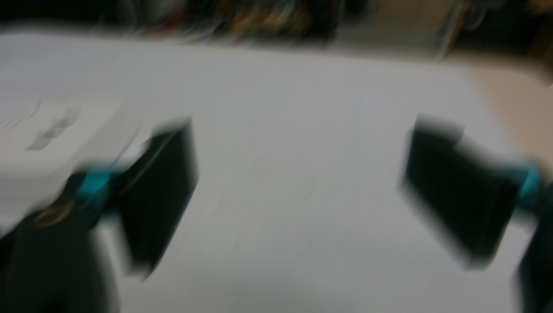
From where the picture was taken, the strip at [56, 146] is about 17.2 cm away.
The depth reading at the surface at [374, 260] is 14.3 cm.
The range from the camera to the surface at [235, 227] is 16.0 cm.
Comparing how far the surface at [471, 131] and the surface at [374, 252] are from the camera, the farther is the surface at [471, 131].
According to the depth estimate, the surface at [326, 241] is 15.2 cm from the camera.
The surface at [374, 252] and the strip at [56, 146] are 19.5 cm apart.
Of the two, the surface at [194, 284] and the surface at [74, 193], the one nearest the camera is the surface at [74, 193].
